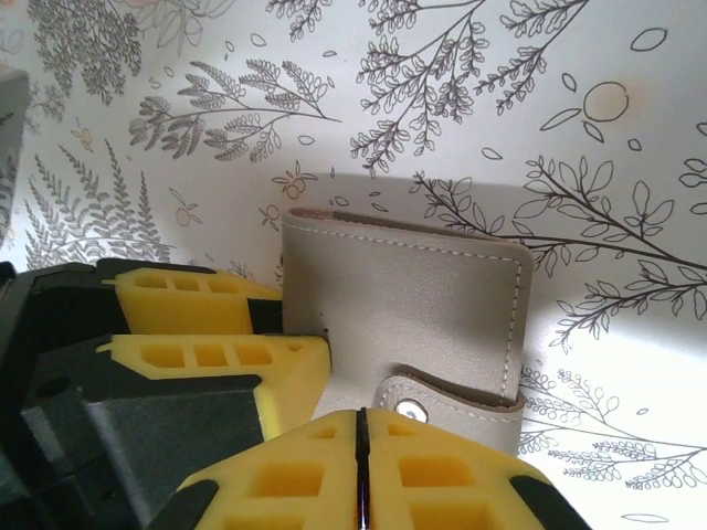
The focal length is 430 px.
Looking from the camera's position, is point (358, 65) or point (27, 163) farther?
point (27, 163)

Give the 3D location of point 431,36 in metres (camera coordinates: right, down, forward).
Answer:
(0.020, -0.061, 0.114)

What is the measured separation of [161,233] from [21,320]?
0.307 feet

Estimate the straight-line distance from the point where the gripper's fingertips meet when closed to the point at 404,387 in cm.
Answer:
3.3

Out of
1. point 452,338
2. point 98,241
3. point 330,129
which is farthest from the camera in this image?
point 98,241

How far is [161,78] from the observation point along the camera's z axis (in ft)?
0.561

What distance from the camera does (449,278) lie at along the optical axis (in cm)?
11.1

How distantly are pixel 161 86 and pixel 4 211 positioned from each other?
7.41 inches

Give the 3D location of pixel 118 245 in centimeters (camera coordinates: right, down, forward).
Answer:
(-12.2, -1.0, 21.9)

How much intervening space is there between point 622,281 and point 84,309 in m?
0.149

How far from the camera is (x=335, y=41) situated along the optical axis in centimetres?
12.9

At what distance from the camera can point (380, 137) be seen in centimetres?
12.9

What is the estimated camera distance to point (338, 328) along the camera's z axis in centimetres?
13.5

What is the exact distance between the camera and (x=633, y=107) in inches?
3.77

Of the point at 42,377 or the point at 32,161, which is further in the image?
the point at 32,161

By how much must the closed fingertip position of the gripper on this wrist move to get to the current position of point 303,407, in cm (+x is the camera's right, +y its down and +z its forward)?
(-1.7, 0.6, 3.1)

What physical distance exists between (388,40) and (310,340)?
9.1 centimetres

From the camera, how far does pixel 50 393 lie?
0.305 feet

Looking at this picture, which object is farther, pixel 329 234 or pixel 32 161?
pixel 32 161

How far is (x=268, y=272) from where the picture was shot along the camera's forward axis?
6.62 inches

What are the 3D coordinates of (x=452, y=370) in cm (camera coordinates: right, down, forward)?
(2.6, 2.9, 11.8)

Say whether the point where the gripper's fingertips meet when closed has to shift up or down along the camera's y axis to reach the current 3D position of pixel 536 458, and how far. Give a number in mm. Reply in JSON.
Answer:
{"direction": "down", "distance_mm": 24}

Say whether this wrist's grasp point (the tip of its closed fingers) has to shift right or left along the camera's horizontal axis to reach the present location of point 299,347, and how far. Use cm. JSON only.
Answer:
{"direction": "left", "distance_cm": 1.8}

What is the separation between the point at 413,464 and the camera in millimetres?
71

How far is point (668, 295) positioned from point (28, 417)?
0.144 m

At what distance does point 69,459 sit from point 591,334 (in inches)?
5.08

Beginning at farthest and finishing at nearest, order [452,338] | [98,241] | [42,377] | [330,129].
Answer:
[98,241]
[330,129]
[452,338]
[42,377]
